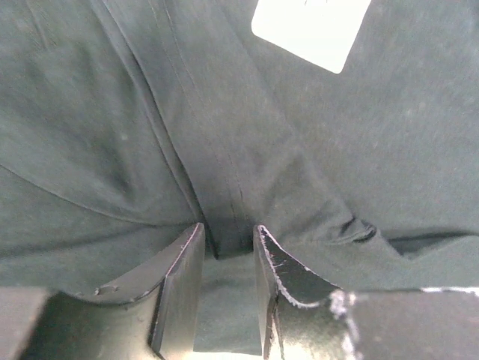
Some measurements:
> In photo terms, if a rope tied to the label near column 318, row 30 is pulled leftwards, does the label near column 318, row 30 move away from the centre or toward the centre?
toward the centre
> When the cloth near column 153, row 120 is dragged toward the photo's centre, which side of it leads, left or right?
right
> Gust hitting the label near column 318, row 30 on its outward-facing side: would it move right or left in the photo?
left
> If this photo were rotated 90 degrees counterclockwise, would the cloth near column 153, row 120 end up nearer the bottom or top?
bottom
